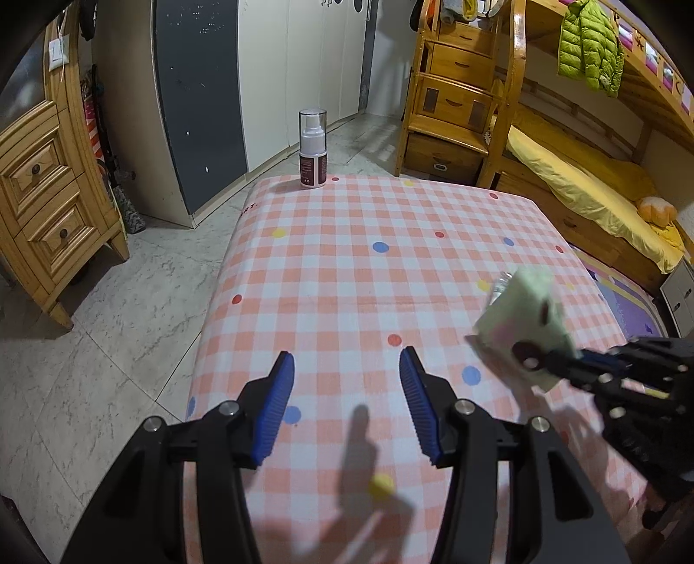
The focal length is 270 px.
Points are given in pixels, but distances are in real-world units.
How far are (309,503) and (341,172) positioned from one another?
1.366 m

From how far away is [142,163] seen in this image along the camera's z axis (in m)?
0.717

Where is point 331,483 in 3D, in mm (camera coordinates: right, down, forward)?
(-8, 105, 120)

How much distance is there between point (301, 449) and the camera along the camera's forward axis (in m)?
0.132

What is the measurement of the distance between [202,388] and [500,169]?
1373mm

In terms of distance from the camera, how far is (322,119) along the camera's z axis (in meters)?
0.259

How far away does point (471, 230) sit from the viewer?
0.911 feet

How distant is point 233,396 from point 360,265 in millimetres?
145

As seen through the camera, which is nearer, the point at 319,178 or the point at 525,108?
the point at 319,178

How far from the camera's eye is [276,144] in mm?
1210

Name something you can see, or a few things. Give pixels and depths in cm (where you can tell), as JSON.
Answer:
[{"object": "small crinkled silver scrap", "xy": [501, 282]}, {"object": "pale green wad", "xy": [522, 320], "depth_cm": 14.8}]

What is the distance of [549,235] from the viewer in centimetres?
29.7

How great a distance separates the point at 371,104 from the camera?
7.124ft

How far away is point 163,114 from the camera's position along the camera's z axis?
0.550m

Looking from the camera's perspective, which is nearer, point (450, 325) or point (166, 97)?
point (450, 325)

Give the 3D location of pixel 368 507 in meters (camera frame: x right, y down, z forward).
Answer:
(0.012, 0.117, 0.111)

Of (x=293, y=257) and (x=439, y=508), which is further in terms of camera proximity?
(x=293, y=257)

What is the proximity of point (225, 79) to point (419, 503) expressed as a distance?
1.191m
